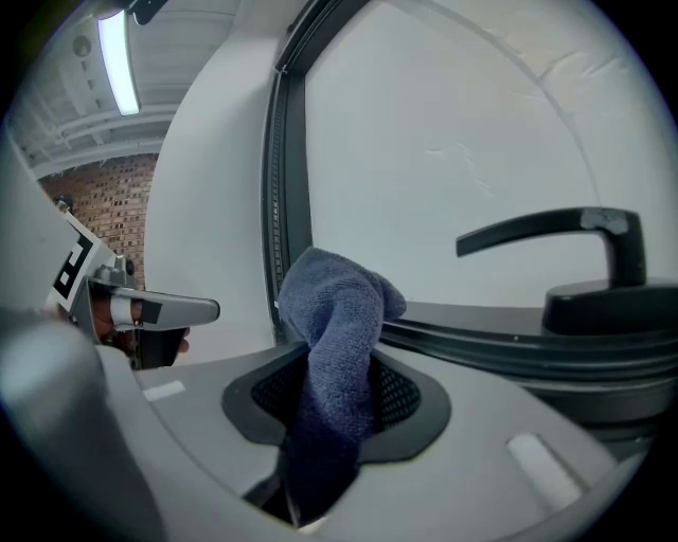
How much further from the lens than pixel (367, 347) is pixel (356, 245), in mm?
157 millimeters
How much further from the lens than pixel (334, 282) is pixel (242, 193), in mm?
242 millimeters
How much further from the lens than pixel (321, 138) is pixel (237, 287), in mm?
45 millimeters
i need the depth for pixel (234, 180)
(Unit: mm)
329 millimeters
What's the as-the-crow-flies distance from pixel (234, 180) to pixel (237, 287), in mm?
262 millimeters
